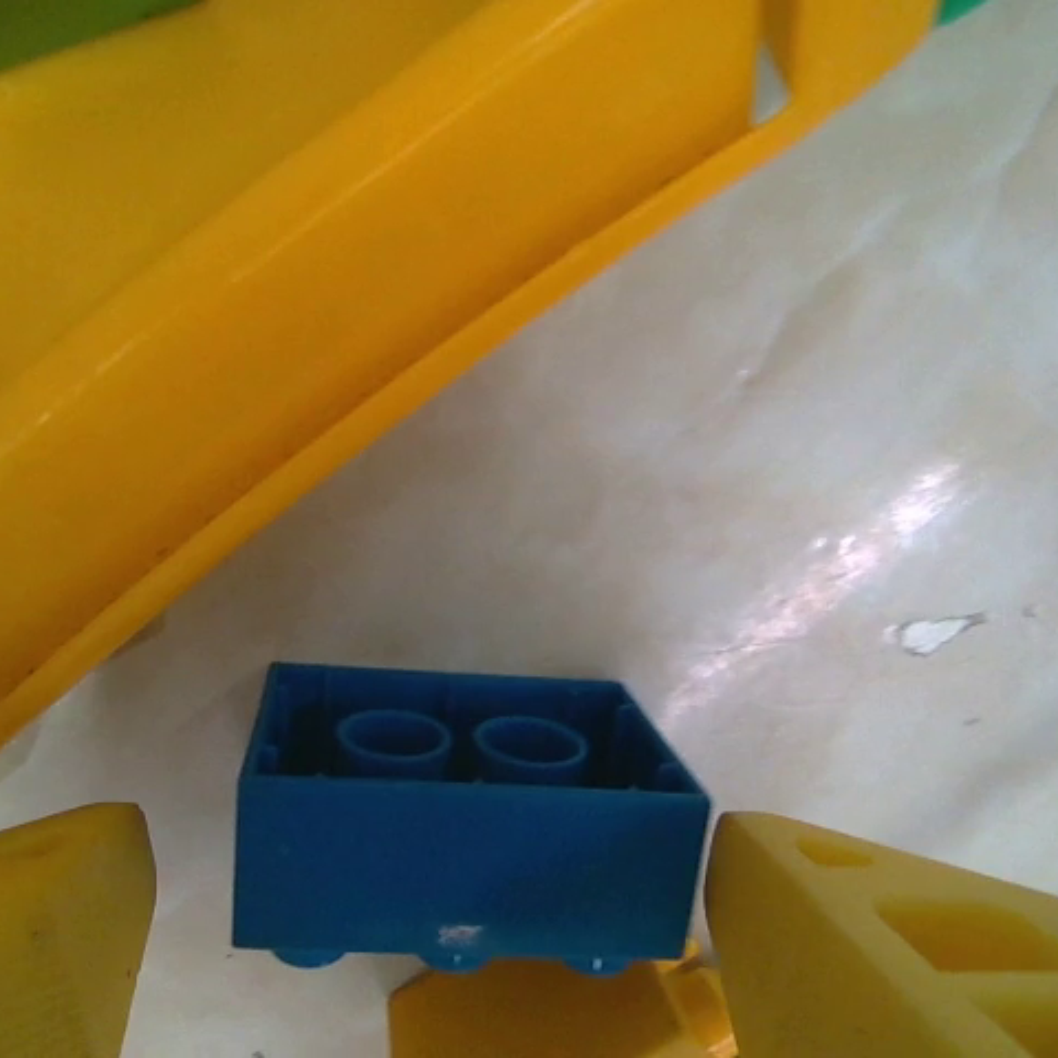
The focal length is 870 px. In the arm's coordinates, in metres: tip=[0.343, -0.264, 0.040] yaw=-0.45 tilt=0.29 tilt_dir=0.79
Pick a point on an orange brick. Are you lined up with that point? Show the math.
Orange brick: pixel (538, 1021)
Spot straight below the gripper: (431, 852)
Error right in the image ≈ 0.014 m
Error up in the image ≈ -0.026 m
Image right, in the arm's axes = (cos(yaw), sin(yaw)) = (cos(-0.45), sin(-0.45)) = (0.900, -0.435)
Image up, in the arm's axes = (-sin(yaw), cos(yaw)) = (0.435, 0.900)
Move = error right · image right + error up · image up = 0.014 · (0.900, -0.435) + (-0.026) · (0.435, 0.900) = (0.001, -0.029) m
New position = tip + move = (0.343, -0.264) + (0.001, -0.029) = (0.344, -0.293) m
Distance to move = √(0.001² + (-0.029)²) = 0.029 m
Lined up (within 0.02 m)? 0.029 ≥ 0.02, so no
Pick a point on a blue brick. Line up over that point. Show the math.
Blue brick: pixel (472, 827)
Spot straight below the gripper: (431, 852)
Error right in the image ≈ 0.003 m
Error up in the image ≈ 0.007 m
Image right, in the arm's axes = (cos(yaw), sin(yaw)) = (cos(-0.45), sin(-0.45)) = (0.900, -0.435)
Image up, in the arm's axes = (-sin(yaw), cos(yaw)) = (0.435, 0.900)
Move = error right · image right + error up · image up = 0.003 · (0.900, -0.435) + 0.007 · (0.435, 0.900) = (0.006, 0.005) m
New position = tip + move = (0.343, -0.264) + (0.006, 0.005) = (0.349, -0.259) m
Distance to move = √(0.006² + 0.005²) = 0.008 m
Lined up before the move (within 0.02 m)? 0.008 < 0.02, so yes
